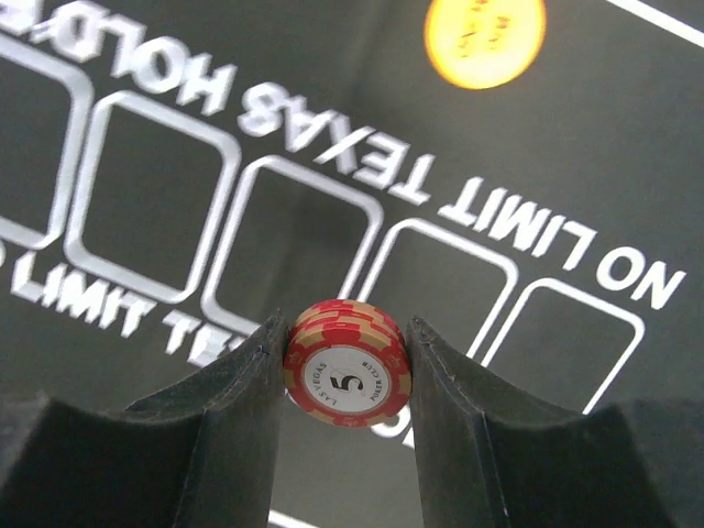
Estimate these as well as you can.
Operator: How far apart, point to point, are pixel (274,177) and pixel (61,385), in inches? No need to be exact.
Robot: roughly 7 in
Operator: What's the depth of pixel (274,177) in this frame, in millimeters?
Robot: roughly 217 mm
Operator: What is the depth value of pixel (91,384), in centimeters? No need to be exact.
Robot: roughly 26 cm
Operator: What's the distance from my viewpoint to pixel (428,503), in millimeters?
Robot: roughly 107 mm
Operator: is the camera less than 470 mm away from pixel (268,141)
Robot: yep
